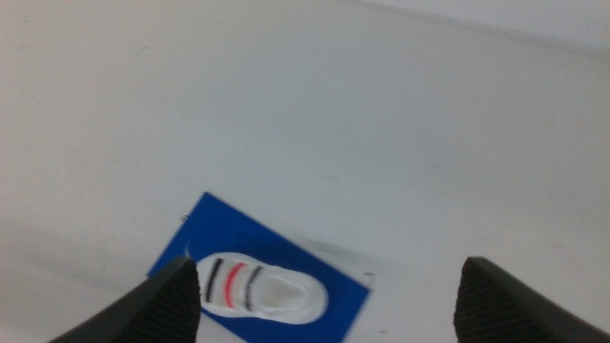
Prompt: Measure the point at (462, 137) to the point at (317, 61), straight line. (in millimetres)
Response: 178

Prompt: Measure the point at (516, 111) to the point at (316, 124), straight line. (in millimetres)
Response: 210

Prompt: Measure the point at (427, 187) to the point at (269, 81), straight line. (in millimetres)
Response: 207

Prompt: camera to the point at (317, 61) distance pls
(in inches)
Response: 19.1

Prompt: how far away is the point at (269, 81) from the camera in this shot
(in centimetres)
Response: 48.4

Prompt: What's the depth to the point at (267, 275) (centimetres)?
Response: 40.4

